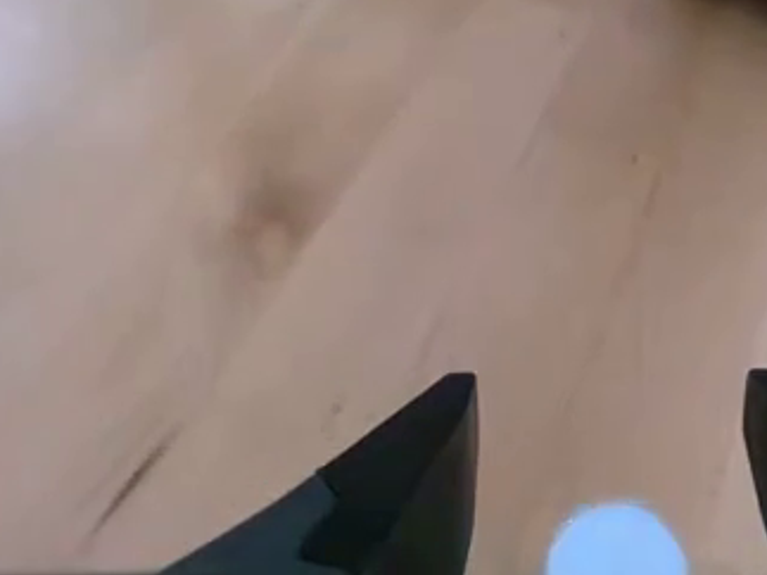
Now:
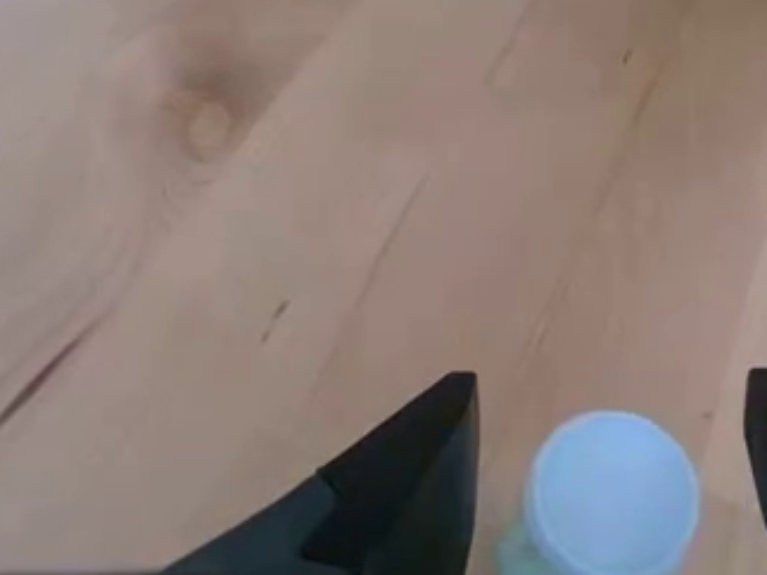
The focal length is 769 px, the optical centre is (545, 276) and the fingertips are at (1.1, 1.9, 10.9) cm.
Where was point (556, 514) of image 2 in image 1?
out of view
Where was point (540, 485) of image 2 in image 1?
[554, 568]
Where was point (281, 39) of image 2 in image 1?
[329, 161]
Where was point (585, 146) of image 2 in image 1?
[597, 245]
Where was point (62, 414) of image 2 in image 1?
[157, 507]
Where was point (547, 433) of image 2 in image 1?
[561, 525]
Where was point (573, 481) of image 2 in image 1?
[581, 564]
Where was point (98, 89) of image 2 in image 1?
[178, 217]
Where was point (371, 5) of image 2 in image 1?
[406, 126]
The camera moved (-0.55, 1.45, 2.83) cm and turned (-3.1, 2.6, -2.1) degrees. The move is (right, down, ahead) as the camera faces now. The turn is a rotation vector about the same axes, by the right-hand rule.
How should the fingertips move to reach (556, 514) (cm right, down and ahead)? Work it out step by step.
In image 1: out of view, so can't triangulate
Estimated depth ≈ 11.2 cm
Right of the camera = (x - centre x) * depth / focal length = (556 - 545) * 11.2 / 769 = 0.2 cm
Down from the camera = (y - centre y) * depth / focal length = (514 - 276) * 11.2 / 769 = 3.5 cm
From the fingertips = (right, down, depth) - fingertips = (0.2, 3.5, 11.2) - (1.1, 1.9, 10.9) = (-0.9, 1.6, 0.3) cm
Is that point where the fingertips would close? maybe
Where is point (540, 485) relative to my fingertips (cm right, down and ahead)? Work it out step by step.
In image 1: (554, 568)
Lens distortion: small
With the camera's turn undone = (554, 568) rotated by (3.1, -2.6, 2.1) degrees = (509, 521)
Parallax in y = 521 - 485 = 36 px
Pixels from centre = 521 - 276 = 245 px
Depth = (focal length * move down - pixels from centre * move ahead) / parallax = (769 * 1.45 - 245 * 2.83) / 36 = (1115.05 - 693.35) / 36 = 421.7 / 36 = 11.7 cm
Right of the camera = (x - centre x) * depth / focal length = (540 - 545) * 11.7 / 769 = -0.1 cm
Down from the camera = (y - centre y) * depth / focal length = (485 - 276) * 11.7 / 769 = 3.2 cm
From the fingertips = (right, down, depth) - fingertips = (-0.1, 3.2, 11.7) - (1.1, 1.9, 10.9) = (-1.2, 1.3, 0.8) cm
Is that point where the fingertips would close? maybe
